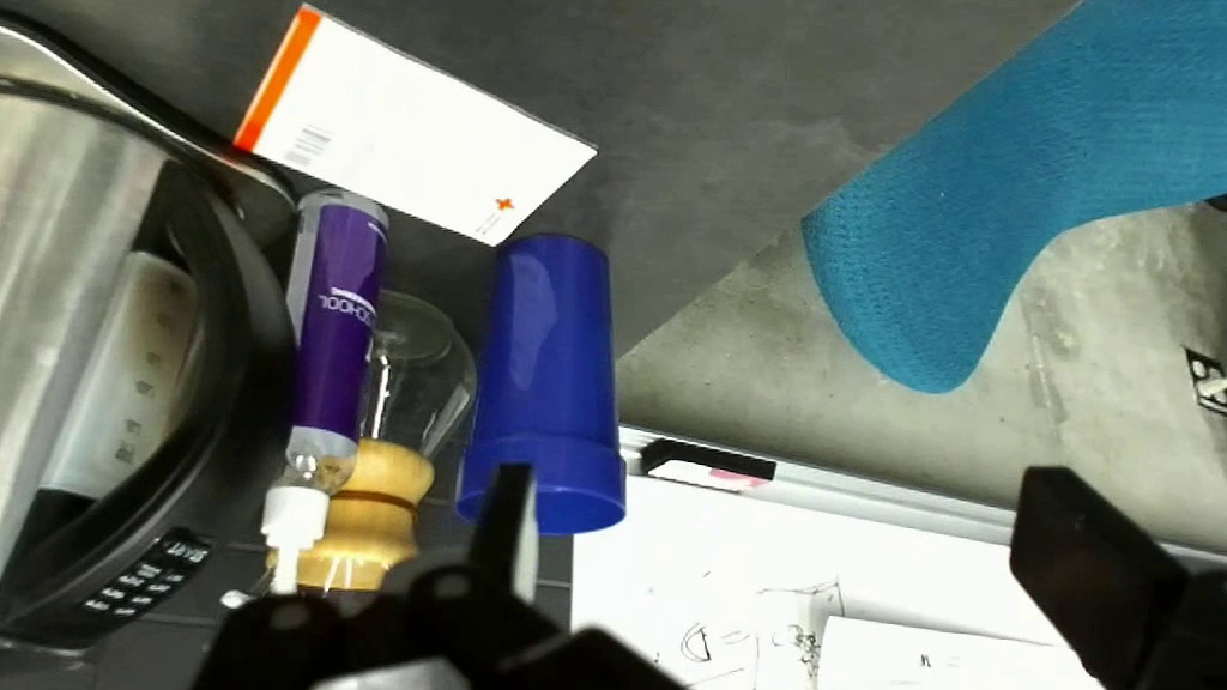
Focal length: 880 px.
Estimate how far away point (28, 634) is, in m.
0.313
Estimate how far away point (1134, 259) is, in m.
1.537
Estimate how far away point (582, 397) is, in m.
0.443
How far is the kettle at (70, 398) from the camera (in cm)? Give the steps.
Real size ≈ 24.3 cm
Edges: (70, 52), (70, 660)
Apparent size = 660 - 52 = 608 px
Distance from the camera = focal length * real size / apparent size = 880 * 24.3 / 608 = 35.2 cm
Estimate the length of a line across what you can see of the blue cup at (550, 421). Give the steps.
Real size ≈ 15.8 cm
Edges: (538, 524), (574, 238)
Apparent size = sqrt((574 - 538)^2 + (524 - 238)^2) = 288 px
